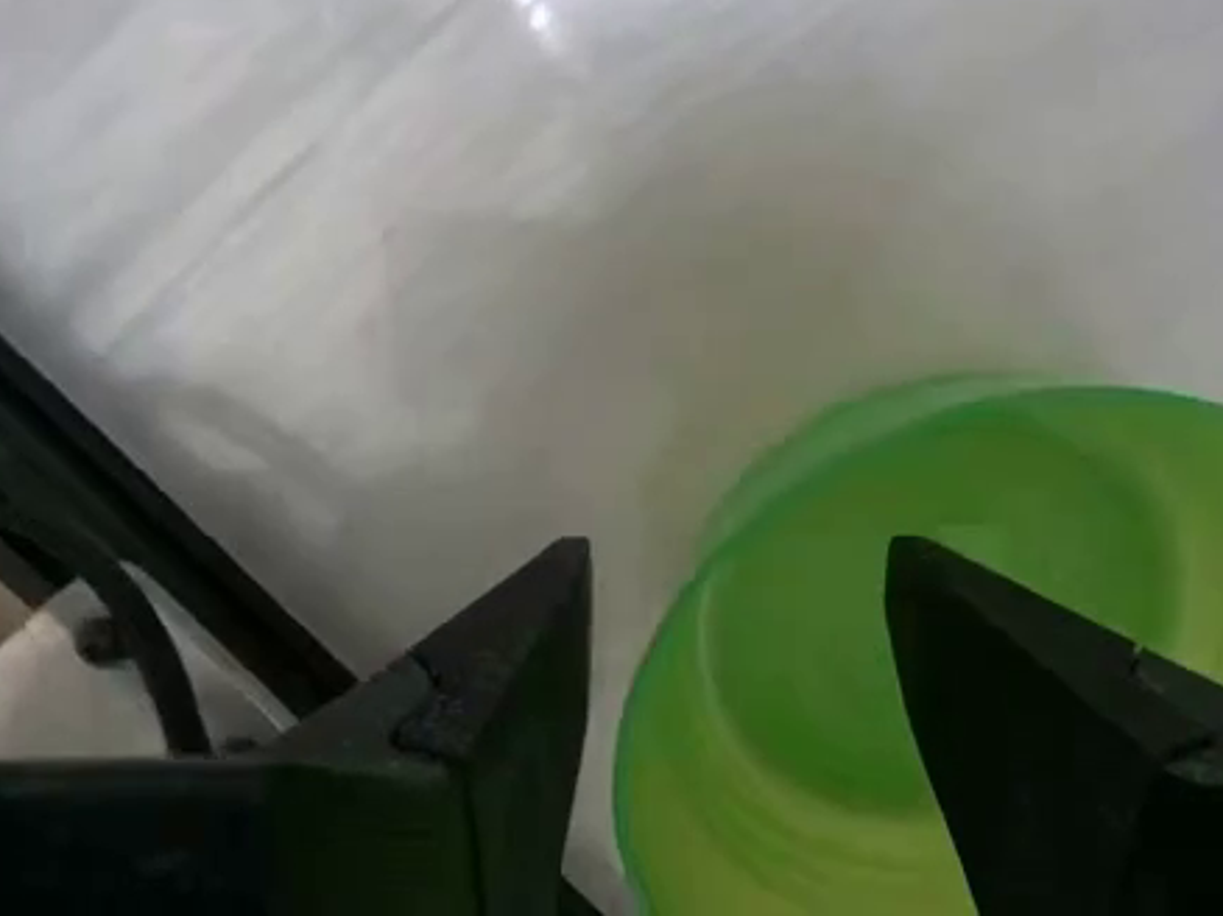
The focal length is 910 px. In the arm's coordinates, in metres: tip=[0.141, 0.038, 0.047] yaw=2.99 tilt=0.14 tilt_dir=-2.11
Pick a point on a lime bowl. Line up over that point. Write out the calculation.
Lime bowl: pixel (1098, 582)
Spot straight below the gripper: (697, 450)
Offset right in the image ≈ 0.074 m
Offset up in the image ≈ -0.024 m
Image right, in the arm's axes = (cos(yaw), sin(yaw)) = (cos(2.99), sin(2.99)) = (-0.989, 0.151)
Image up, in the arm's axes = (-sin(yaw), cos(yaw)) = (-0.151, -0.989)
Move = offset right × image right + offset up × image up = 0.074 × (-0.989, 0.151) + (-0.024) × (-0.151, -0.989) = (-0.070, 0.035) m
Target = tip + move = (0.141, 0.038) + (-0.070, 0.035) = (0.071, 0.073) m
Distance to move = √((-0.070)² + 0.035²) = 0.078 m
Lined up before the move (within 0.02 m)? 0.078 ≥ 0.02, so no
